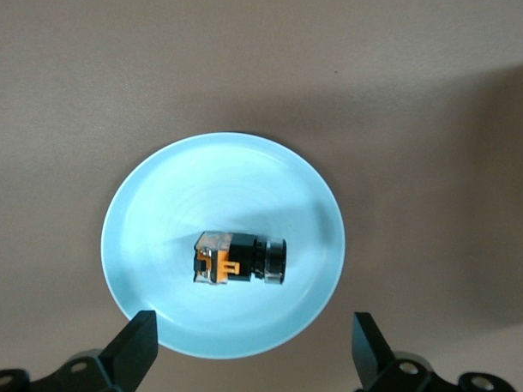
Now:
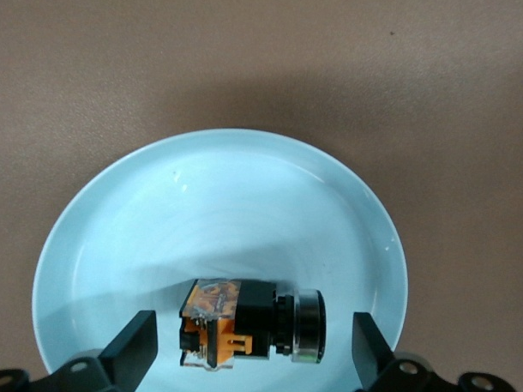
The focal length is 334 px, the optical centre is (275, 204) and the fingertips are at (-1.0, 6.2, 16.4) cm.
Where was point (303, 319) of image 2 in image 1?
[272, 256]
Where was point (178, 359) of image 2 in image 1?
[192, 278]
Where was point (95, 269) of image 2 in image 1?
[138, 222]
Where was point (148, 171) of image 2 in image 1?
[174, 159]
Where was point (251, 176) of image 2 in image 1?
[242, 163]
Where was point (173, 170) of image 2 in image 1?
[190, 158]
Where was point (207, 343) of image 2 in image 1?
[211, 267]
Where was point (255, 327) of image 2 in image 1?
[241, 257]
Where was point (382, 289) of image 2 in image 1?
[329, 244]
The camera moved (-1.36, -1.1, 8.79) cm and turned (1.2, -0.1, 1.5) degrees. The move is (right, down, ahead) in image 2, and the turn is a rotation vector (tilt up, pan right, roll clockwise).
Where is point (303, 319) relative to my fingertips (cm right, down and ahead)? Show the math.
Same point in image 1: (272, 256)
Lens distortion: small
Without the rotation = (272, 256) rotated by (-1.2, 0.1, -1.5) degrees = (274, 263)
Shift in y = 263 - 319 = -56 px
Pixels from centre = 263 - 204 = 59 px
Depth = (focal length × move down - pixels from centre × move ahead) / shift = (334 × (-1.1) - 59 × 8.79) / (-56) = (-367.4 - 518.61) / (-56) = -886.01 / (-56) = 15.8 cm
Right of the camera = (x - centre x) × depth / focal length = (303 - 275) × 15.8 / 334 = 1.3 cm
Down from the camera = (y - centre y) × depth / focal length = (319 - 204) × 15.8 / 334 = 5.4 cm
Offset = (right, down, depth) - fingertips = (1.3, 5.4, 15.8) - (-1.0, 6.2, 16.4) = (2.3, -0.8, -0.6) cm
If I closed now, would that point be between the fingertips? maybe
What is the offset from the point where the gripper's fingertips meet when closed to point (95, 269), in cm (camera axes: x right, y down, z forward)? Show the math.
Same point in image 1: (138, 222)
Lens distortion: small
Without the rotation = (138, 222) rotated by (-1.2, 0.1, -1.5) degrees = (139, 233)
Shift in x = 139 - 95 = 44 px
Pixels from centre = 139 - 275 = -136 px
Depth = (focal length × move right - pixels from centre × move ahead) / shift = (334 × (-1.36) - (-136) × 8.79) / 44 = (-454.24 - (-1195.44)) / 44 = 741.2 / 44 = 16.8 cm
Right of the camera ≈ -9.2 cm
Down from the camera ≈ 3.4 cm
Offset = (right, down, depth) - fingertips = (-9.2, 3.4, 16.8) - (-1.0, 6.2, 16.4) = (-8.2, -2.8, 0.4) cm
If I closed now, would that point be between the fingertips? no
